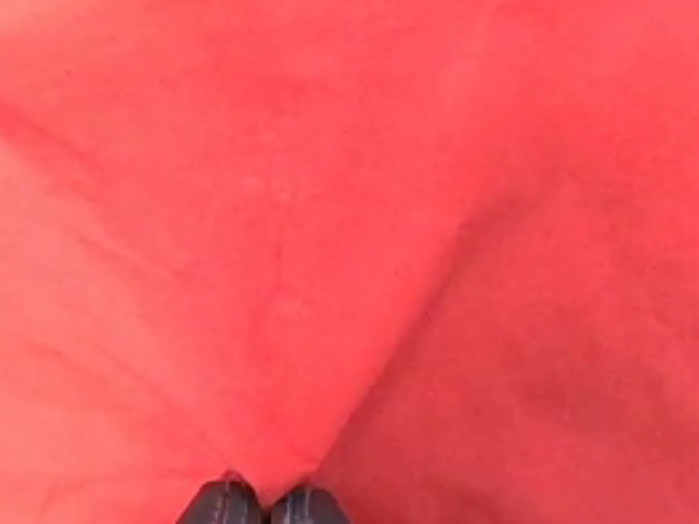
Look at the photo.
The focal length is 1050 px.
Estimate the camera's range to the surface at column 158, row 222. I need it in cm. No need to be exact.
The camera is 15 cm from the surface at column 158, row 222.
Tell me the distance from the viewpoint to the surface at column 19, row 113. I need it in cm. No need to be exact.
Estimated at 15 cm.
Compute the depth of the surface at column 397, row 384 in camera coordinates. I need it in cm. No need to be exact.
That's 14 cm.
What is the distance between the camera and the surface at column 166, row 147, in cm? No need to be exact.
Depth: 15 cm.
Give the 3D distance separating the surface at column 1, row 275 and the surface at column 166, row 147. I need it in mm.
roughly 29 mm
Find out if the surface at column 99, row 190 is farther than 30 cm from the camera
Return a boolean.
False
